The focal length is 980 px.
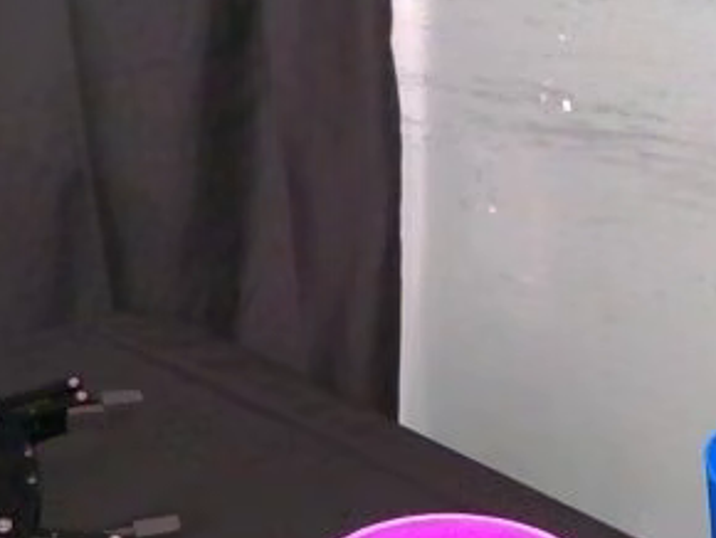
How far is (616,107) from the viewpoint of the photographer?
2.749ft

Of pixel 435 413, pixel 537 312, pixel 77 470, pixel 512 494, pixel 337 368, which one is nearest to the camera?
pixel 512 494

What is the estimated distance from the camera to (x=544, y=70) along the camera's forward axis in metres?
0.886

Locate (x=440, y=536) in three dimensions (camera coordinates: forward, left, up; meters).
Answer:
(0.164, -0.014, -0.045)

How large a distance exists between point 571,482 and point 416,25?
49.0 cm

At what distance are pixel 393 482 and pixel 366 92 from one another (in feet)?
1.535

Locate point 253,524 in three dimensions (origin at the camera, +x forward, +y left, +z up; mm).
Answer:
(576, 62, -151)

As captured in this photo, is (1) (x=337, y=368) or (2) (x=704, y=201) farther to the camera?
(1) (x=337, y=368)

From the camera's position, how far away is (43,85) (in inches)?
32.55

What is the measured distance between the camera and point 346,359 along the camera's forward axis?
1042 mm

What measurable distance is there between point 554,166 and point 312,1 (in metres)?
0.278

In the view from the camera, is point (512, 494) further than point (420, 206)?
No

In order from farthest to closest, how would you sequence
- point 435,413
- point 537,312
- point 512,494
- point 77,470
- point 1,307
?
point 435,413, point 537,312, point 1,307, point 77,470, point 512,494

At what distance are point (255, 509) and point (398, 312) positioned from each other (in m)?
0.478

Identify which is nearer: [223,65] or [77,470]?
[77,470]

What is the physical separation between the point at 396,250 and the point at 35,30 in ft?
1.355

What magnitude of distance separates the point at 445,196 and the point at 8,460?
67.7 cm

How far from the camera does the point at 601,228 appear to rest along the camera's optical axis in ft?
2.890

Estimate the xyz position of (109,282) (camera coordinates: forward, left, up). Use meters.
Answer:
(0.916, 0.232, -0.013)

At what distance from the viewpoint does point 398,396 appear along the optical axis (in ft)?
3.567

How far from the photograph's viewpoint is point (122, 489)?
618 mm

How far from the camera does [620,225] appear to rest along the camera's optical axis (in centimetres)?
86.3

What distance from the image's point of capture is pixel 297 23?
933mm
